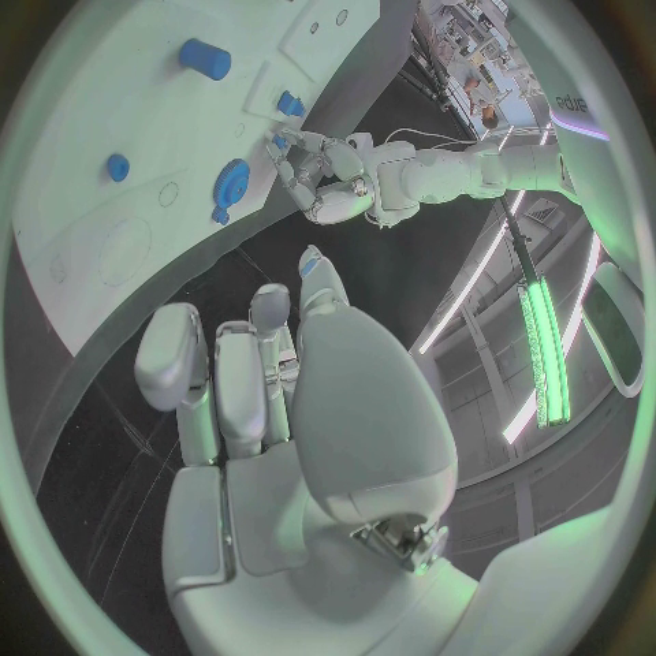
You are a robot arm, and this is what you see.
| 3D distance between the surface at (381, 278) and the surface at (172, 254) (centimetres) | 108 |
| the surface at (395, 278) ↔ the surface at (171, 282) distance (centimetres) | 113 |
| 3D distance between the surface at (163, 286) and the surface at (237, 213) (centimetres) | 17 |
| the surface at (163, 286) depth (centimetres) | 21 |
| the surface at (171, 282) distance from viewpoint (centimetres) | 23 |
